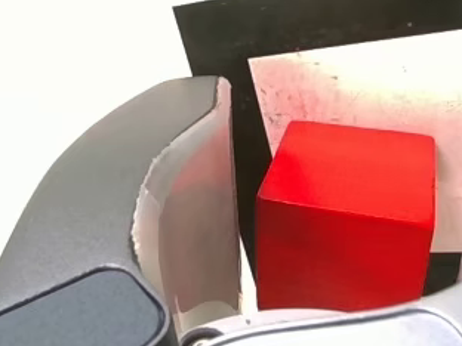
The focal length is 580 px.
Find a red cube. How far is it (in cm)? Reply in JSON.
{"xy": [344, 224], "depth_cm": 13.2}
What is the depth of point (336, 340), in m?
0.058
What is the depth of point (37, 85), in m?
0.191
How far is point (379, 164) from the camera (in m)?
0.145
